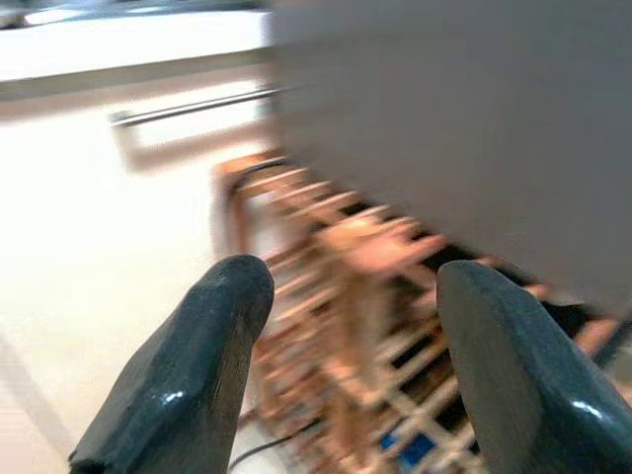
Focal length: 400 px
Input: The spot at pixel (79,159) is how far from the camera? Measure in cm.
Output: 39.3
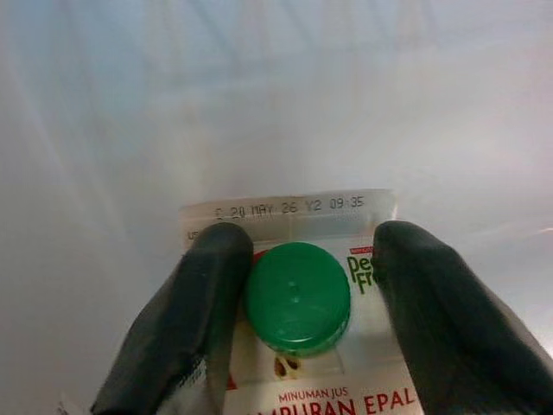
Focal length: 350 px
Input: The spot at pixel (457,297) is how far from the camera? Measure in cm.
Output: 6.3
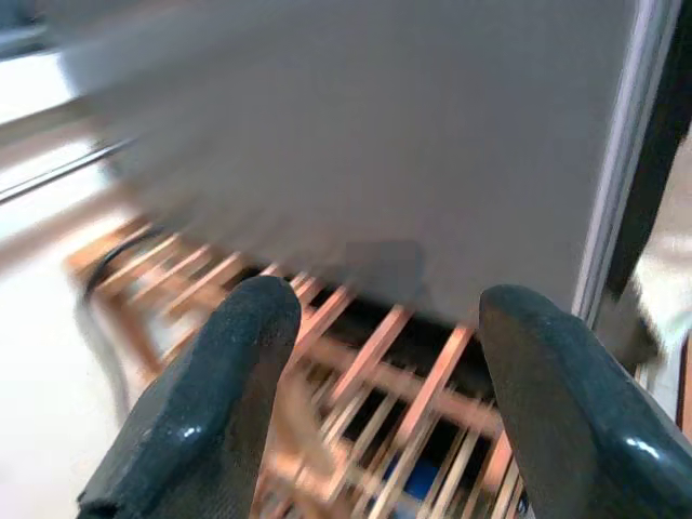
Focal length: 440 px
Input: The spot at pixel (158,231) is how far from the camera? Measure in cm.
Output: 45.4
